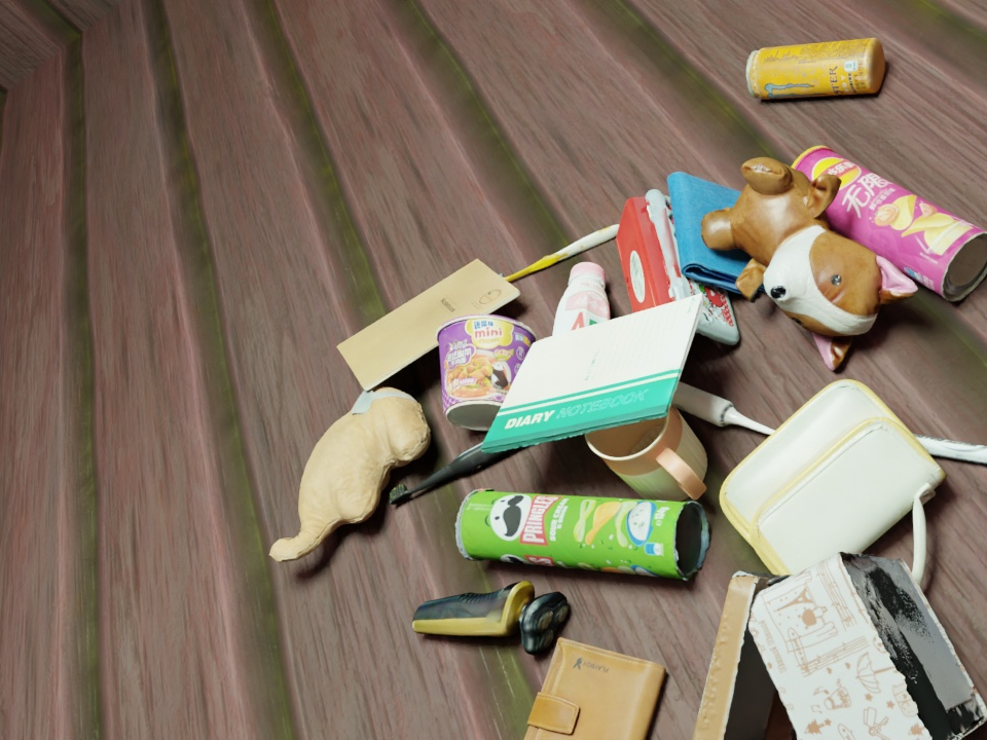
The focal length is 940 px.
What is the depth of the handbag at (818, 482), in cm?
77.3
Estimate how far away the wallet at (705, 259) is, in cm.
98.2
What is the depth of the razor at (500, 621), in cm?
89.4
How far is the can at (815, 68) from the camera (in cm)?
106.6
